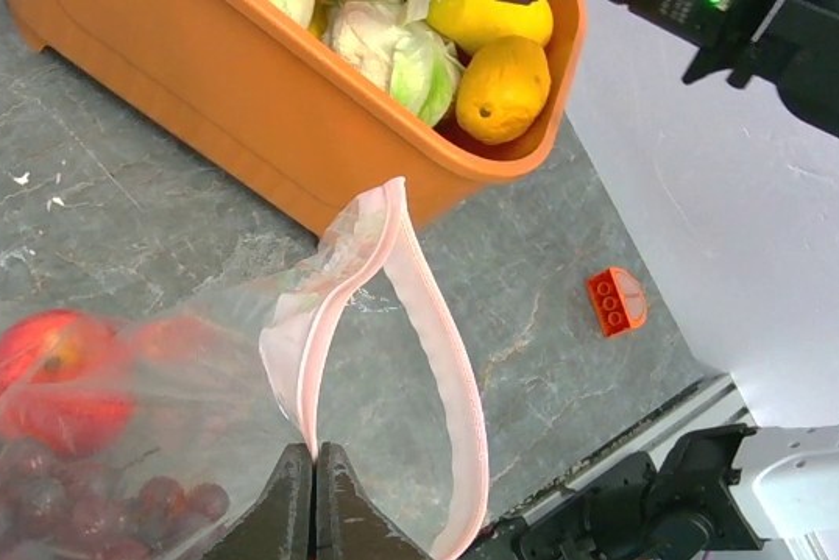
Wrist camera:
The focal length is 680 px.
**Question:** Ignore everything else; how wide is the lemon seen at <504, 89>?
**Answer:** It measures about 2.2 inches.

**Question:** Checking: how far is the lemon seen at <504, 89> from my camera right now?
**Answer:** 17.1 inches.

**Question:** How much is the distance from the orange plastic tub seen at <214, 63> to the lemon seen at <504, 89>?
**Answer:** That's roughly 7.3 inches.

